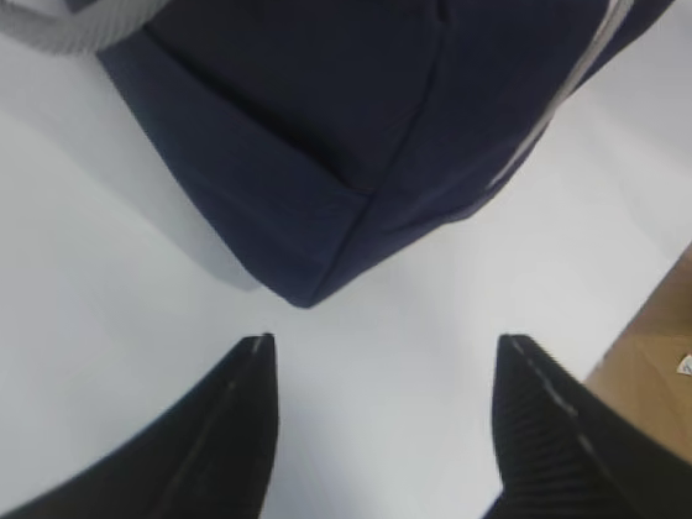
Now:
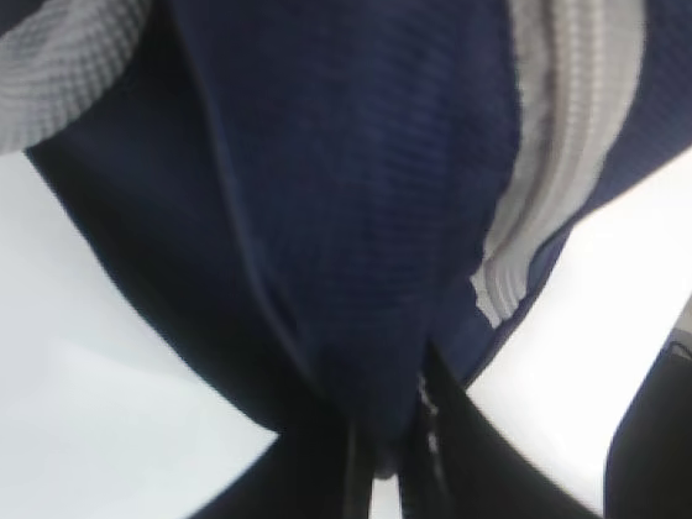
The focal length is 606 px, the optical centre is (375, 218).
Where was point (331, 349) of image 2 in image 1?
moved
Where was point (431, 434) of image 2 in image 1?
on the gripper
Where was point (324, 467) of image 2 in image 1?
on the gripper
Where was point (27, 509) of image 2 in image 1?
out of view
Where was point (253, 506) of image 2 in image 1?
on the gripper
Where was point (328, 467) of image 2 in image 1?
on the gripper
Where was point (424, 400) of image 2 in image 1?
on the gripper
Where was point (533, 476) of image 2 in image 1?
on the gripper
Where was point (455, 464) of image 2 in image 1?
on the gripper
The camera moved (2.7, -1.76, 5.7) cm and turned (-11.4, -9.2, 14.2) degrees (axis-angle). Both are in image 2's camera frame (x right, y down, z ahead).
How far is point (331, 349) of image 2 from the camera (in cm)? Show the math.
Match in image 1: it moved, so can't triangulate
Estimated depth ≈ 10.4 cm
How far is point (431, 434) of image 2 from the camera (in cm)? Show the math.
Match in image 1: it moves with the camera, so can't triangulate
Estimated depth ≈ 8.2 cm
